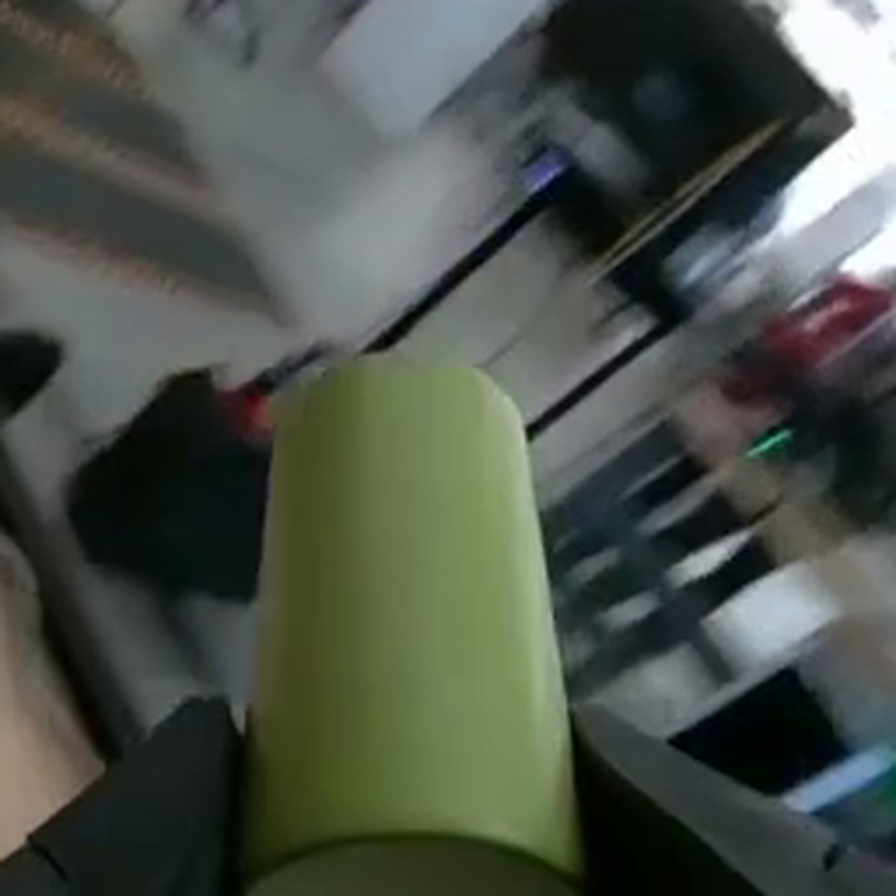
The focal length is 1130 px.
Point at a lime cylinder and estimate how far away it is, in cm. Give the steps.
Pixel: (404, 677)
Endpoints: (257, 682), (565, 682)
Size in the image = 565 − 257 = 308 px
Physical size ≈ 2.7 cm
Distance from the camera = focal length × physical size ÷ size in the image = 1130 × 2.7 ÷ 308 = 9.9 cm
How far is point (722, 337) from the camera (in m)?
3.300
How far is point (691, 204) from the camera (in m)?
2.754
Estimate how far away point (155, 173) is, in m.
3.639
